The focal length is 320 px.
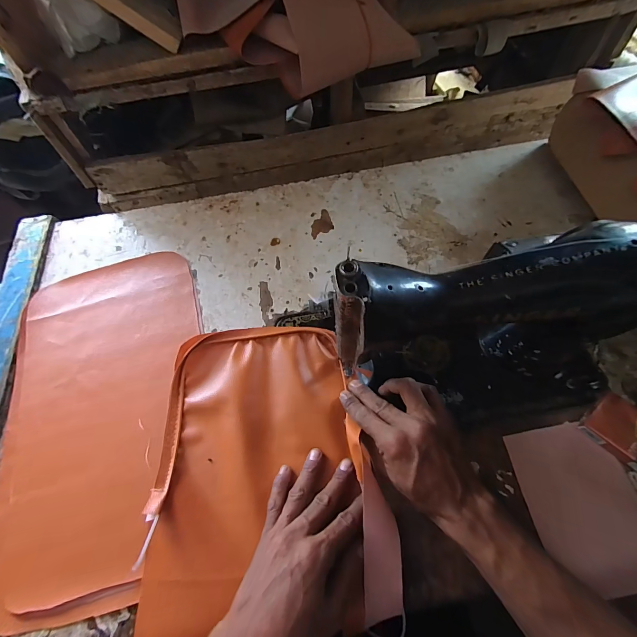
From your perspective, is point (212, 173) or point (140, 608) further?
point (212, 173)

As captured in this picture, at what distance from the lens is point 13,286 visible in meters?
0.484

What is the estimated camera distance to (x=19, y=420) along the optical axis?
40.3cm

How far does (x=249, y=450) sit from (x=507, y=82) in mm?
1071

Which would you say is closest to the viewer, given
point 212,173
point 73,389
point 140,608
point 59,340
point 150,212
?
point 140,608

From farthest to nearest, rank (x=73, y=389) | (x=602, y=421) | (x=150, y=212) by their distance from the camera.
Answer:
(x=150, y=212)
(x=73, y=389)
(x=602, y=421)

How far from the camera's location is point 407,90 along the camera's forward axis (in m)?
1.125

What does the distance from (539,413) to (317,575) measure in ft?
0.963

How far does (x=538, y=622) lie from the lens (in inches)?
10.04

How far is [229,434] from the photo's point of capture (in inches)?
14.73

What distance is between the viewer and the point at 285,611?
24.7cm

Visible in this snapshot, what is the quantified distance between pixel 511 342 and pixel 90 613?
1.678ft

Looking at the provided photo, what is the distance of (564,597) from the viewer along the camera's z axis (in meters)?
0.251

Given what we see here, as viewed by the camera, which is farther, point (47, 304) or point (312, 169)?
point (312, 169)

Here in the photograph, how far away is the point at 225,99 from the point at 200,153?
0.327 ft

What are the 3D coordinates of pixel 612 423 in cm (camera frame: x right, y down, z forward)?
(31.3, 11.3, 34.1)

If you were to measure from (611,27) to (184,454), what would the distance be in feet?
3.065

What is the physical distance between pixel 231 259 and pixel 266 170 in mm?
257

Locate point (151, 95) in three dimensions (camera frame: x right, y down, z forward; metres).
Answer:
(-0.253, -0.337, 0.499)

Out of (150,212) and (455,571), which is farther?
(150,212)

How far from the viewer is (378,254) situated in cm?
47.7

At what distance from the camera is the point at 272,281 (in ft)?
1.546

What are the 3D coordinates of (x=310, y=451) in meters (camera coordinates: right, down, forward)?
(-0.009, 0.149, 0.359)
